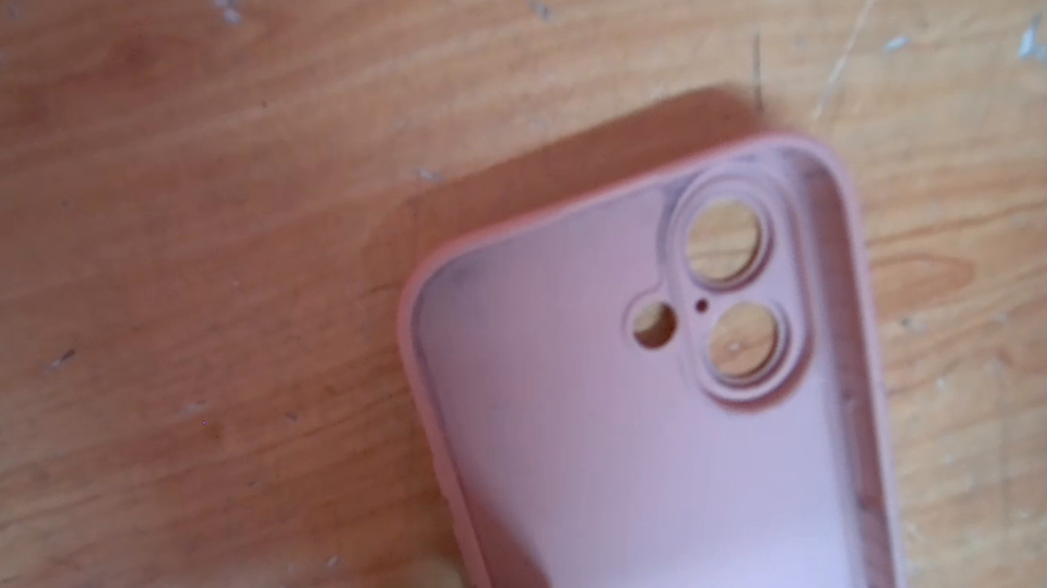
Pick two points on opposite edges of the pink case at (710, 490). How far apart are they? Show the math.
Physical size ~ 8.5 cm
Edges: (455, 524), (891, 467)
Size in the image = sqrt((891 - 455)**2 + (524 - 467)**2) = 440 px
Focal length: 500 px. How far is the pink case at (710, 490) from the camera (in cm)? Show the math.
Depth = focal length * physical size / size in the image = 500 * 8.5 / 440 = 9.7 cm
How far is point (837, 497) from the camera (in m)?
0.097
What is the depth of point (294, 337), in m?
0.086
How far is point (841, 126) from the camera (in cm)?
8.7
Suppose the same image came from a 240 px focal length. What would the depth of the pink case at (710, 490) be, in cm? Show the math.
Depth = focal length * physical size / size in the image = 240 * 8.5 / 440 = 4.6 cm
